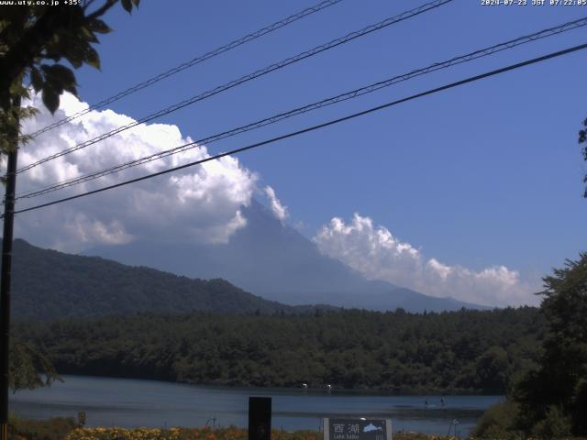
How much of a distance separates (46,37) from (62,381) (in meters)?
19.7

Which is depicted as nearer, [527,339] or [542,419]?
[542,419]

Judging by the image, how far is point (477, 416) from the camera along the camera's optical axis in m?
51.8

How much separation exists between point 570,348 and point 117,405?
3041 cm

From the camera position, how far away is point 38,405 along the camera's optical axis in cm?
5106

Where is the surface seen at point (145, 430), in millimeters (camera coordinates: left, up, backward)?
(3278, -4658, -18172)

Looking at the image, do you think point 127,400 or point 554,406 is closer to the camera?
point 554,406

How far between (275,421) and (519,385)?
1281 centimetres

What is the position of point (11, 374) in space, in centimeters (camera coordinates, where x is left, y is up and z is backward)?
(692, -379, -2016)

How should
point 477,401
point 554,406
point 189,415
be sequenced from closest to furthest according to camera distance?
point 554,406 → point 189,415 → point 477,401

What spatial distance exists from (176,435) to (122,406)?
115ft

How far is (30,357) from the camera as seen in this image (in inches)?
806

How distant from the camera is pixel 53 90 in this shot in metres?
4.11

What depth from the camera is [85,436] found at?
58.2 feet

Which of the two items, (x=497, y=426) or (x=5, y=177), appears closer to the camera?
(x=5, y=177)

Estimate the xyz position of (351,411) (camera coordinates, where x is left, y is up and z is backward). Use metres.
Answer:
(-3.74, -12.28, -52.72)

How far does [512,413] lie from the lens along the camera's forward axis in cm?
3281

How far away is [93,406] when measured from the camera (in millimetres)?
51156

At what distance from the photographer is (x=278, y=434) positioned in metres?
18.0

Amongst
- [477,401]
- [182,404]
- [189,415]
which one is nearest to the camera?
[189,415]

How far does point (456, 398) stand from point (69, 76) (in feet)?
241

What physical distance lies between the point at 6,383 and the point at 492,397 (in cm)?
6604

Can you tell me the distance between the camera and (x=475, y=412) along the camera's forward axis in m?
56.2
